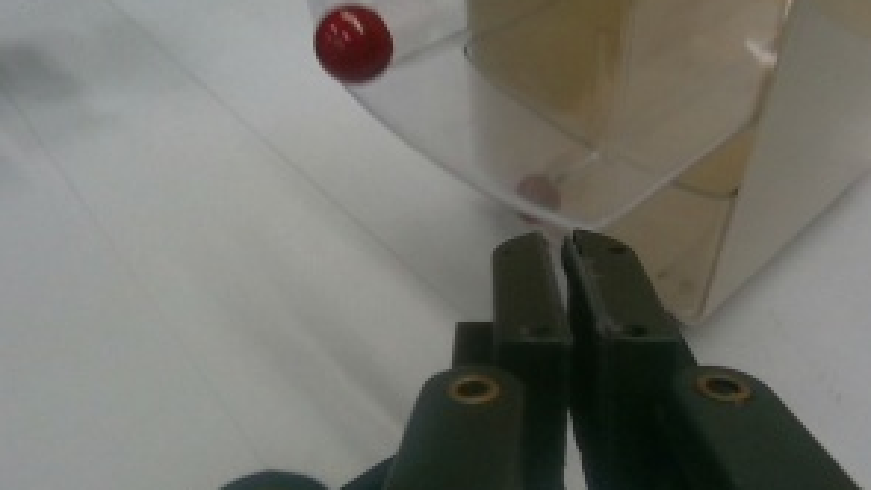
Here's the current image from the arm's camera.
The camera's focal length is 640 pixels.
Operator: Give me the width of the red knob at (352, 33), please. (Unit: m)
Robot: Best guess: 0.016 metres.
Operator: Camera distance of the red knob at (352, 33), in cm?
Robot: It's roughly 13.7 centimetres from the lens.
